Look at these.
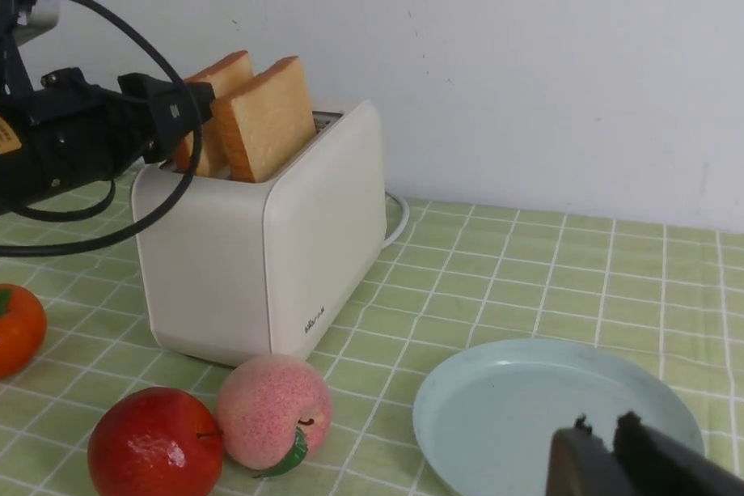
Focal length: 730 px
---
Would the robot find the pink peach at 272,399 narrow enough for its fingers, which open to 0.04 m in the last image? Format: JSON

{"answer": false}

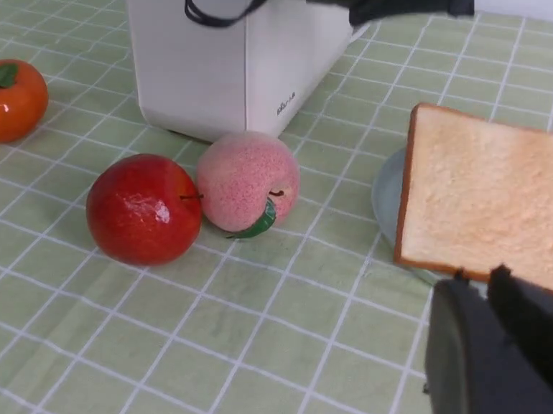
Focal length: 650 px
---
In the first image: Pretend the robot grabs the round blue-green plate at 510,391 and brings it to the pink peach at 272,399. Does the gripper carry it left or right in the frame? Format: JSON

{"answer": "left"}

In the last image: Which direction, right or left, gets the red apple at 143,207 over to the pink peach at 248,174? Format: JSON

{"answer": "right"}

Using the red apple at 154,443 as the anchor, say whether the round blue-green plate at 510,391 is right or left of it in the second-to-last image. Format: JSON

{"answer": "right"}

